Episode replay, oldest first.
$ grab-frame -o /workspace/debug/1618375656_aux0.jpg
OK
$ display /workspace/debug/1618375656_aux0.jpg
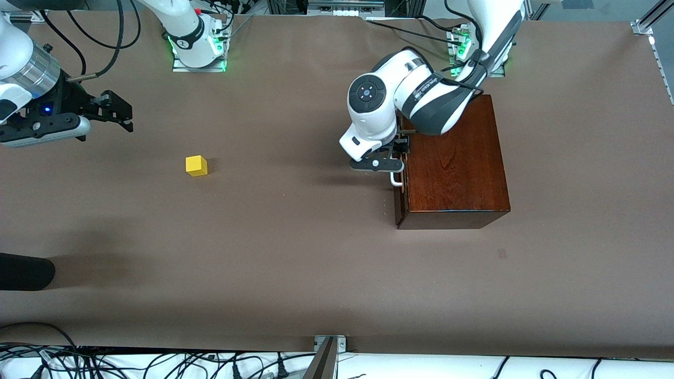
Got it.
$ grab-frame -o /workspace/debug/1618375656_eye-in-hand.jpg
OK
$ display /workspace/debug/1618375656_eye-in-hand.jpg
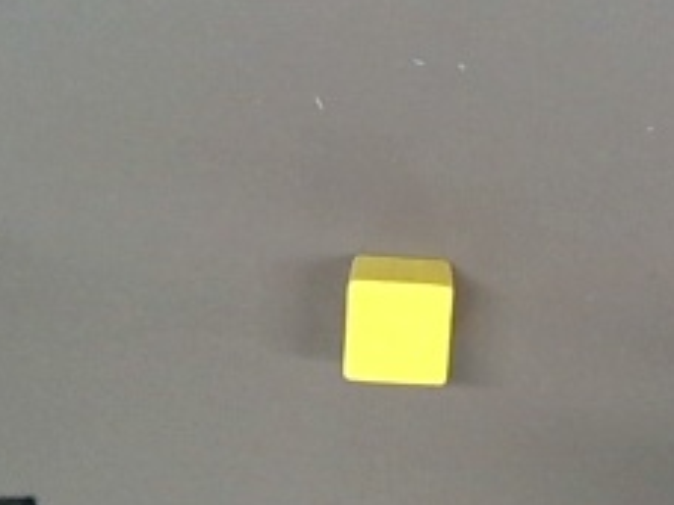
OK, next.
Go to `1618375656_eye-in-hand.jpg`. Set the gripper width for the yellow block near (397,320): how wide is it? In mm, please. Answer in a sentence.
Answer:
The estimated width of the yellow block near (397,320) is 52 millimeters.
